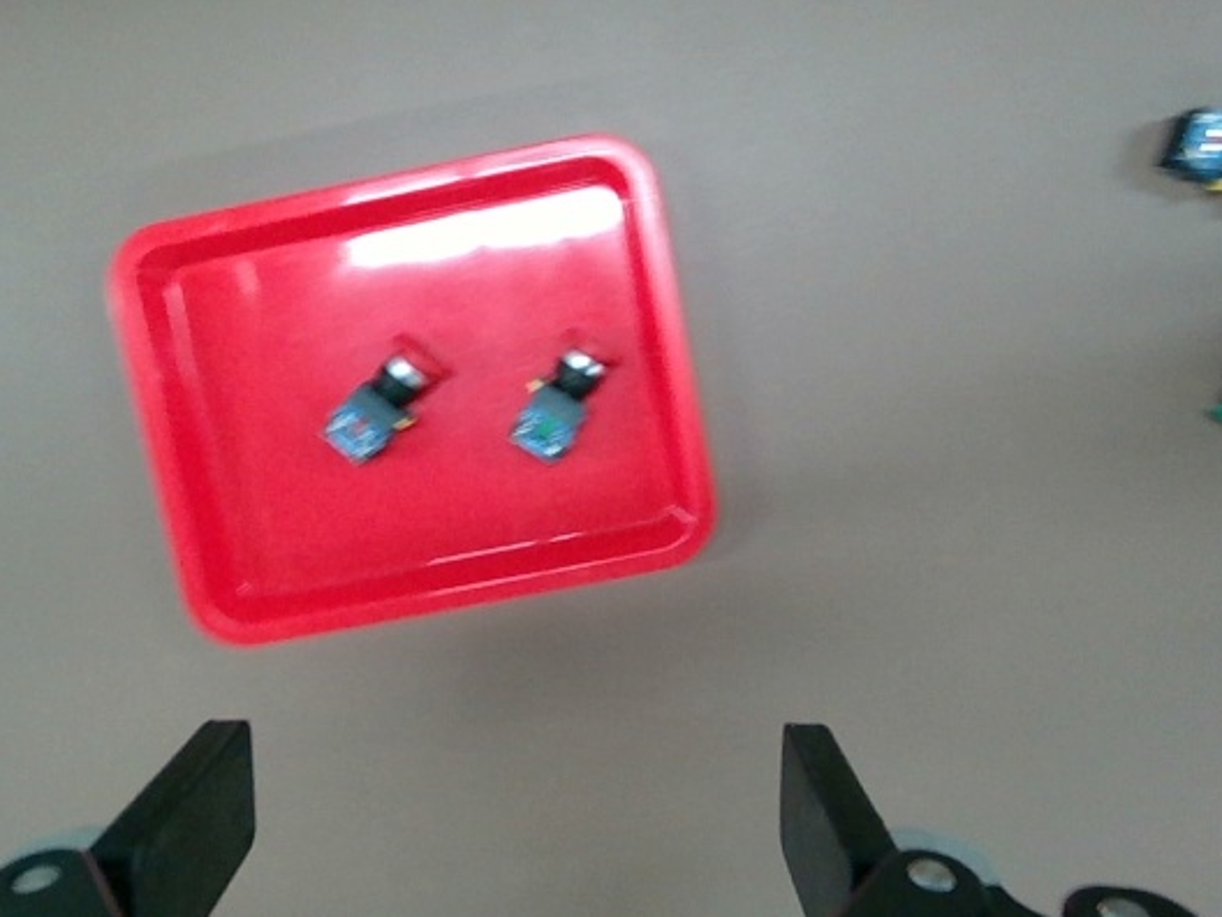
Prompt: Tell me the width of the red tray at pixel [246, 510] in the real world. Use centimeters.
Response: Probably around 33.5 cm.

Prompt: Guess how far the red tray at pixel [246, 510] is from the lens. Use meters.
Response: Roughly 0.580 m.

